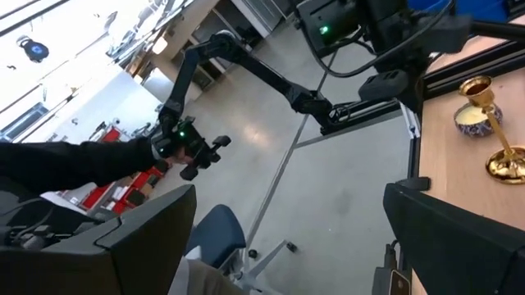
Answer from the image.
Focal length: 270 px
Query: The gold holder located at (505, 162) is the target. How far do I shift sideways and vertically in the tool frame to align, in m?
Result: Right by 0.337 m; down by 0.095 m.
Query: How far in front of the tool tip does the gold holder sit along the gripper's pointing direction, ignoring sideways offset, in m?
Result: About 0.251 m.
